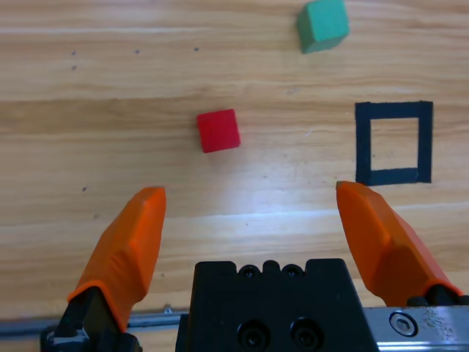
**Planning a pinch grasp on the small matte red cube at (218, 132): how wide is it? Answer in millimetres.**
Roughly 39 mm.

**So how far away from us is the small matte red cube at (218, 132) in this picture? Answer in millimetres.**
Roughly 305 mm.

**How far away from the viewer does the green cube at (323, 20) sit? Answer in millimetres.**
Roughly 298 mm.

